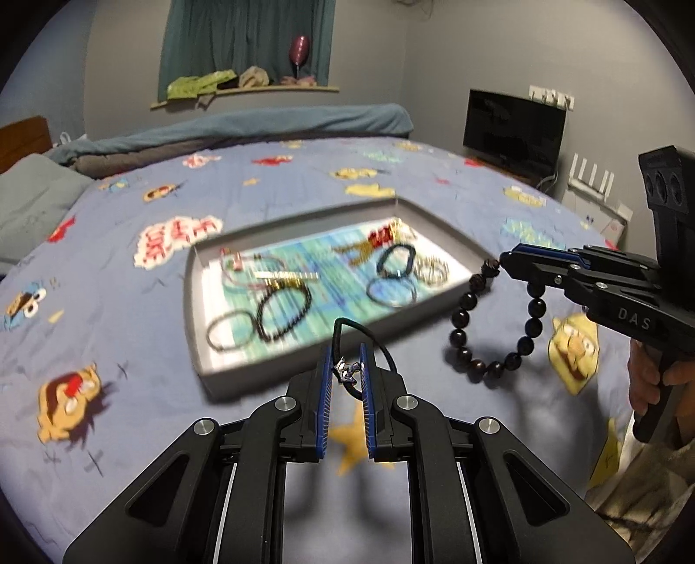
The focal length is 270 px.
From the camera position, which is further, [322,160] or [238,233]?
[322,160]

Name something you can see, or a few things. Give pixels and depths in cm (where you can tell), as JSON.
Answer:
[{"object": "grey jewelry tray", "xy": [198, 330], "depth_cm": 19.8}, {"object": "bedspread", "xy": [130, 434]}, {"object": "thin black cord bracelet", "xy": [369, 336]}, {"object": "dark TV screen", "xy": [513, 126], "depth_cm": 115.6}]

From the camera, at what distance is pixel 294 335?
8.57 inches

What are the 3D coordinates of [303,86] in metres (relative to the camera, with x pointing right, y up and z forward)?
(-0.385, 1.771, 1.852)

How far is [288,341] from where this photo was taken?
212 millimetres

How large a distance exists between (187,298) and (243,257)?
0.106m

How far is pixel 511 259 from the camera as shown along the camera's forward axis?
15.3cm

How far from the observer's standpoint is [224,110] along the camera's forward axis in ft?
5.458

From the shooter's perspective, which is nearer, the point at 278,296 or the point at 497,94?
the point at 278,296

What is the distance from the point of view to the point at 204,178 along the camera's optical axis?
584 mm

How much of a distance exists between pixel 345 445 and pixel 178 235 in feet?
1.219

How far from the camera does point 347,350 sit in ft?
0.643

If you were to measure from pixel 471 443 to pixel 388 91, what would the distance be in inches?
111.63

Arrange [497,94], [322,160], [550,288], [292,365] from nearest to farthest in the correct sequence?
[292,365] < [550,288] < [322,160] < [497,94]

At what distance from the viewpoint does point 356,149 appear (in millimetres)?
865

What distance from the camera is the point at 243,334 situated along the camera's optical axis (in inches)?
8.44

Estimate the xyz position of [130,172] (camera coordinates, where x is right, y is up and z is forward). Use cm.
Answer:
(-82.5, 43.8, 69.8)

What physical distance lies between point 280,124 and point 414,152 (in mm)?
592
